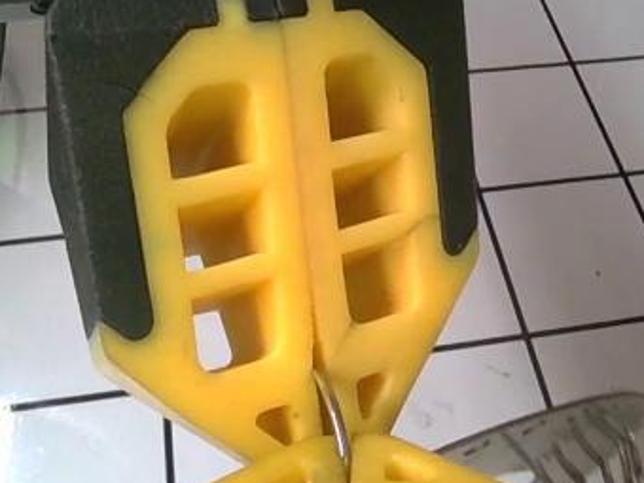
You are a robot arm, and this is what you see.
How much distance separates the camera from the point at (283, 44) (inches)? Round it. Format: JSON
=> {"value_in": 3}
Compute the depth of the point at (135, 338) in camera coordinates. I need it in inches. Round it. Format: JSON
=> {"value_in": 3}
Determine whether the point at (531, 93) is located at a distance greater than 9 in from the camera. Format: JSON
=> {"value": true}
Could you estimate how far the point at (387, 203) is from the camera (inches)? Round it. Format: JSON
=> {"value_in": 4}
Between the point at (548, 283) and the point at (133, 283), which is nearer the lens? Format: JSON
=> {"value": "point at (133, 283)"}
